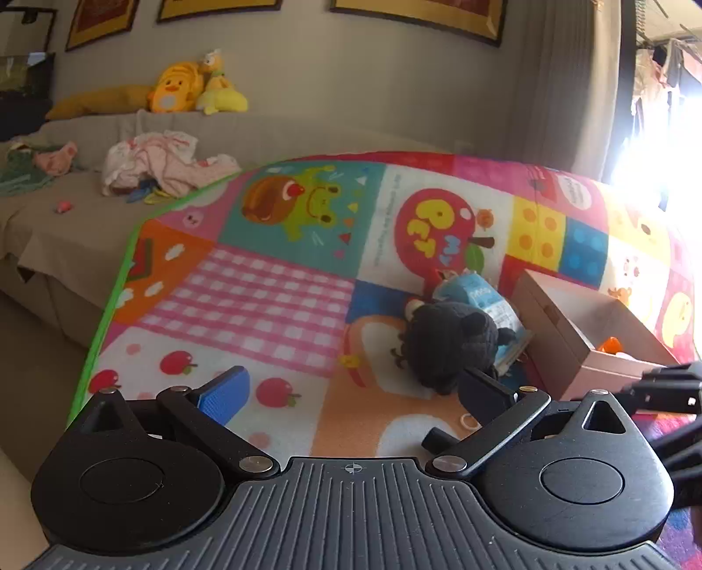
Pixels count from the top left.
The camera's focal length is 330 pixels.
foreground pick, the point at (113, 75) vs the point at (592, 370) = point at (592, 370)
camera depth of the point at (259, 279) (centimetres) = 39
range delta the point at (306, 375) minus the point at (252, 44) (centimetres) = -80
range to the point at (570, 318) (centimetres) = 41
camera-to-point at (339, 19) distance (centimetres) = 99
